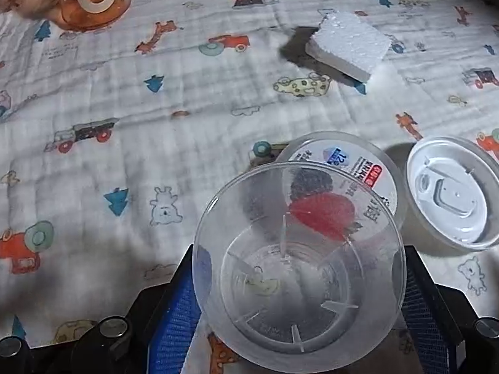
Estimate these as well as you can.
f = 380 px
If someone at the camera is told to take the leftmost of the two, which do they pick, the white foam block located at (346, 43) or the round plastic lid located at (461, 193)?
The white foam block.

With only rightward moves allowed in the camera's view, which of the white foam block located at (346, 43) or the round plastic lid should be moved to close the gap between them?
The white foam block.

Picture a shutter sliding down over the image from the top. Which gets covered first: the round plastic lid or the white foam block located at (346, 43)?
The white foam block.

